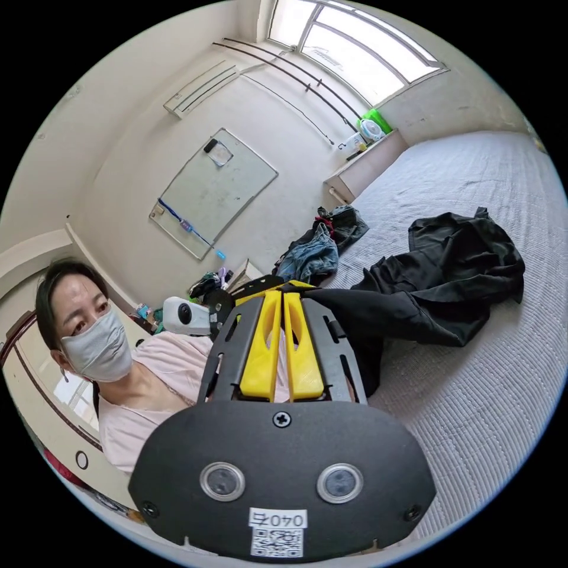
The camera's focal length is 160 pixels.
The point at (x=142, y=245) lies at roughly 1.6 metres from the camera.
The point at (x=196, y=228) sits 1.7 metres from the camera.
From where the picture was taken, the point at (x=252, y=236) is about 1.9 metres away.
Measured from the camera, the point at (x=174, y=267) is 1.8 metres away.
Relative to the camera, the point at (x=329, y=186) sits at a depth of 1.9 metres.
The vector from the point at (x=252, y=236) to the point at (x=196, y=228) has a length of 0.7 metres.
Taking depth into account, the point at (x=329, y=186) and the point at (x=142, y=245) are 2.6 metres apart.
